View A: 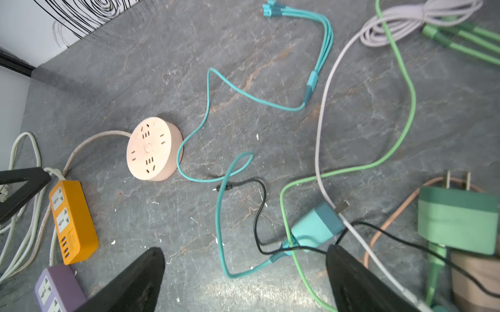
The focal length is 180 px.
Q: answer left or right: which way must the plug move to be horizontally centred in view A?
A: Right
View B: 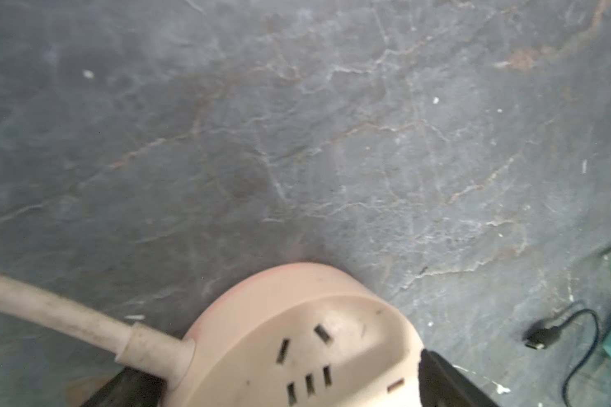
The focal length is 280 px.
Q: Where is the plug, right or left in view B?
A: Right
